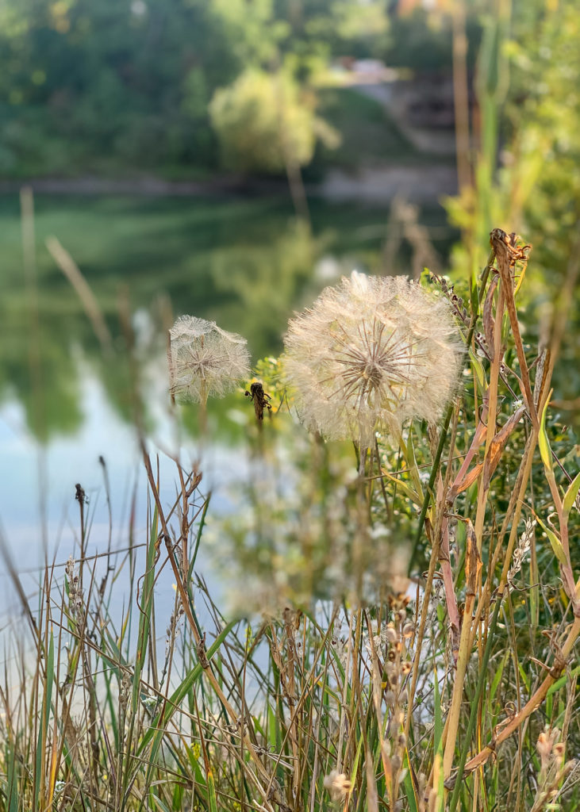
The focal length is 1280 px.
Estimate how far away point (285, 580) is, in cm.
71.8
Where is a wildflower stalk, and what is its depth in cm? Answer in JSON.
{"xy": [475, 551], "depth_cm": 60.5}
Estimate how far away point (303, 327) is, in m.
0.663
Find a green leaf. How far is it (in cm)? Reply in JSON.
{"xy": [544, 438], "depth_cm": 62.2}
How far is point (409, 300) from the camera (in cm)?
66.5
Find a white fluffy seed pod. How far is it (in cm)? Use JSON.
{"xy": [372, 358], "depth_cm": 64.6}
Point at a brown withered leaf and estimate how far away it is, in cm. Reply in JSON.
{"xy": [489, 459], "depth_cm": 60.2}
